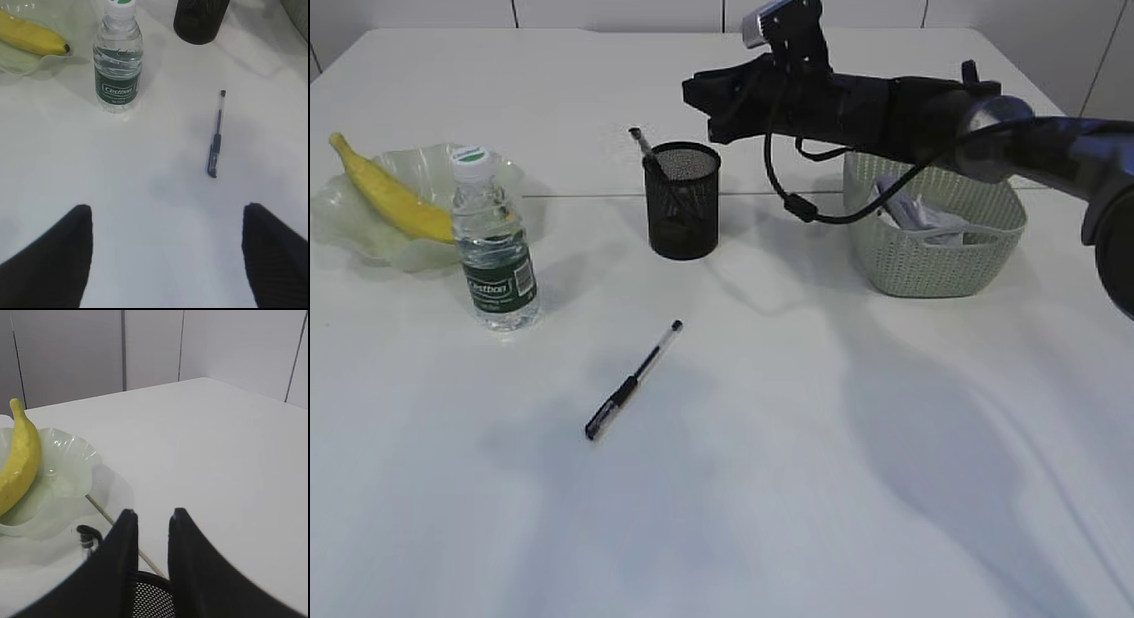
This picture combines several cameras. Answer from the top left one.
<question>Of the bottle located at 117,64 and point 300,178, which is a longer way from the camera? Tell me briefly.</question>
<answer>Farther: point 300,178</answer>
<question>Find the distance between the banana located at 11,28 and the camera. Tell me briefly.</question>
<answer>Depth: 0.449 m.</answer>
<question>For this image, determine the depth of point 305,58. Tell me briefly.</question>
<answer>Close to 0.553 m.</answer>
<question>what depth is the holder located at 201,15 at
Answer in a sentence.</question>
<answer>Its depth is about 0.490 m.</answer>
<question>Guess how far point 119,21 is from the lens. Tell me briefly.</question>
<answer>Approximately 0.322 m.</answer>
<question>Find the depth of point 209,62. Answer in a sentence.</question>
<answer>It's about 0.519 m away.</answer>
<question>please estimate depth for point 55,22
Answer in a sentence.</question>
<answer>I'd estimate 0.504 m.</answer>
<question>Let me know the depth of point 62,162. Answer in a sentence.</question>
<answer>It's about 0.410 m away.</answer>
